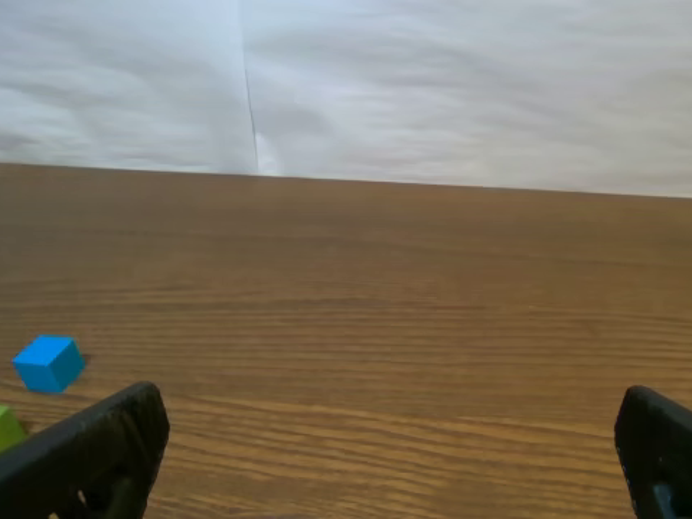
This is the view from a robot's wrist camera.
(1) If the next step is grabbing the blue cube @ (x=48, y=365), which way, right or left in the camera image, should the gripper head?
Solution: left
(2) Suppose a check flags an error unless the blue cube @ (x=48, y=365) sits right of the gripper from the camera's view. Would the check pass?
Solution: no
